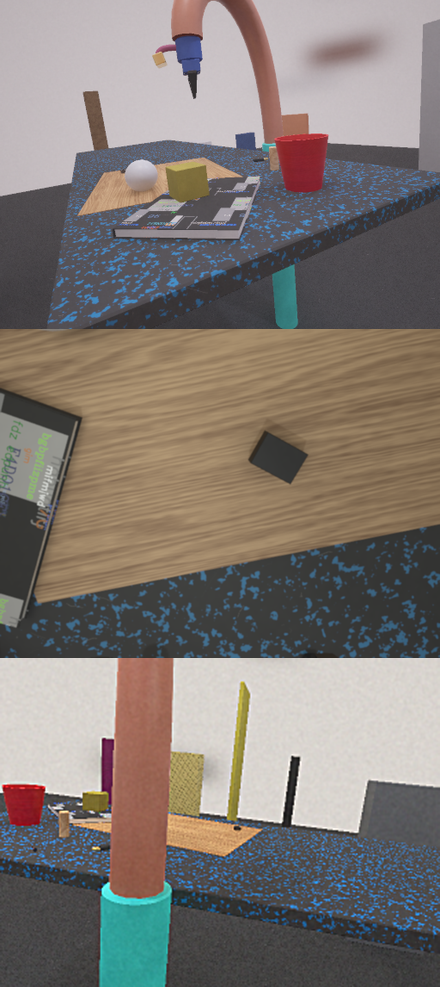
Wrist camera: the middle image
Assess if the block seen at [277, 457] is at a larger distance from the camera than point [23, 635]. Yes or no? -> No
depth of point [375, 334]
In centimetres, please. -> Depth: 24.7 centimetres.
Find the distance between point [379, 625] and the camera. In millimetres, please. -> The camera is 308 millimetres from point [379, 625].
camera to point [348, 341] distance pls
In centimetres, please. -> About 24.8 centimetres from the camera.
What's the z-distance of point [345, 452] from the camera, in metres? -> 0.268 metres or so.
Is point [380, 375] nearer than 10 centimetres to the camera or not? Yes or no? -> No
